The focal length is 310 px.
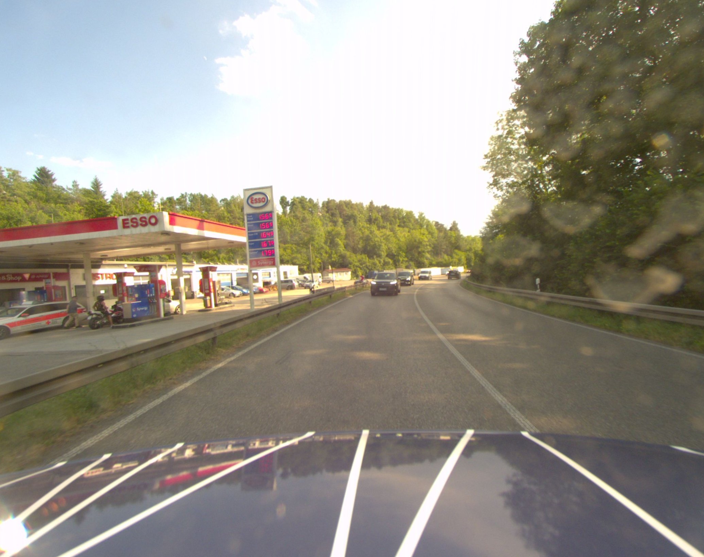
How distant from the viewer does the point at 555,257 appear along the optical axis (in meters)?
15.7

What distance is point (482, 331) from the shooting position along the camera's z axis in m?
8.57

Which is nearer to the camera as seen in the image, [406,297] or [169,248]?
[406,297]

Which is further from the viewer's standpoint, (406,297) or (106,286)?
(106,286)

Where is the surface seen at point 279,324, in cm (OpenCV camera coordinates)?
(-233, 150, 1021)

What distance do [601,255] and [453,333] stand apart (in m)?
6.59

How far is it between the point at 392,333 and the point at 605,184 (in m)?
14.7

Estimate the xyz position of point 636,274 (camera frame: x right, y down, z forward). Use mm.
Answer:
(8247, -117, 8523)

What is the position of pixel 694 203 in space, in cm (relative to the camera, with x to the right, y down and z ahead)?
(934, -202, 792)

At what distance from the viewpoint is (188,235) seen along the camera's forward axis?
53.7 ft

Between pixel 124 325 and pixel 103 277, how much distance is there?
49.9 feet

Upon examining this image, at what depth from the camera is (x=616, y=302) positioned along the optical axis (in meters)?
9.38

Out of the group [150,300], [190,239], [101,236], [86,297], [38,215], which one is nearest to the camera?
[101,236]

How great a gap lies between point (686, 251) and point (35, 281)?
34720mm

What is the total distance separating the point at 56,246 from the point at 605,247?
26373 millimetres

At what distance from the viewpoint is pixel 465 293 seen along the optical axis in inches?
896

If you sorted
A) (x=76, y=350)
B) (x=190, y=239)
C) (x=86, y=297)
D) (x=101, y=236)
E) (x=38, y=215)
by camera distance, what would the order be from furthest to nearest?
(x=38, y=215) > (x=86, y=297) > (x=190, y=239) > (x=101, y=236) > (x=76, y=350)

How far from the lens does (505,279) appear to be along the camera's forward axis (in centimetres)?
2223

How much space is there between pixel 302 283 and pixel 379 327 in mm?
50488

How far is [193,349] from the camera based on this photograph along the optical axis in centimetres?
583

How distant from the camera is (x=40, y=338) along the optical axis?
15338mm

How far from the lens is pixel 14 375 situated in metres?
8.80

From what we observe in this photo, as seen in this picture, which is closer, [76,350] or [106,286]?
[76,350]
